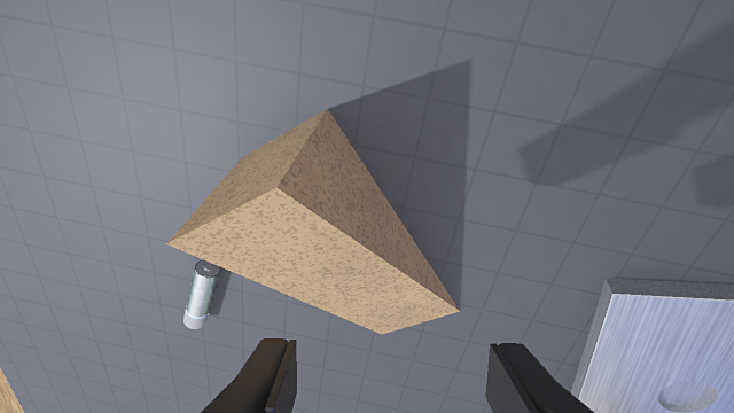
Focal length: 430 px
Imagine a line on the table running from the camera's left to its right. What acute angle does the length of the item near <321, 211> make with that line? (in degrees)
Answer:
58°
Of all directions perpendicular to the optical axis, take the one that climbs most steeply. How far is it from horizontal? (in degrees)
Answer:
34°
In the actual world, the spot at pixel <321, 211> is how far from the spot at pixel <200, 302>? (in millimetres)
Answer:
144 mm
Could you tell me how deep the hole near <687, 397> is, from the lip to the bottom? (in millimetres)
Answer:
4 mm
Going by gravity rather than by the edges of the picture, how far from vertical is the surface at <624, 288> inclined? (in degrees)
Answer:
1°
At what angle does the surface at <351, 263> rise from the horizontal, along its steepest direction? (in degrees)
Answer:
27°
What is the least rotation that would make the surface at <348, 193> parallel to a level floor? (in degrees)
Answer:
90°
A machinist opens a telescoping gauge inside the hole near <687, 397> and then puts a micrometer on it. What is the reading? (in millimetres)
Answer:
29 mm
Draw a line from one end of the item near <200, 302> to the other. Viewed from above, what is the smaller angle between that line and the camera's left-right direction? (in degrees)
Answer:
68°
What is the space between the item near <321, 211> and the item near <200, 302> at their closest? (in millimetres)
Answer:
58 mm
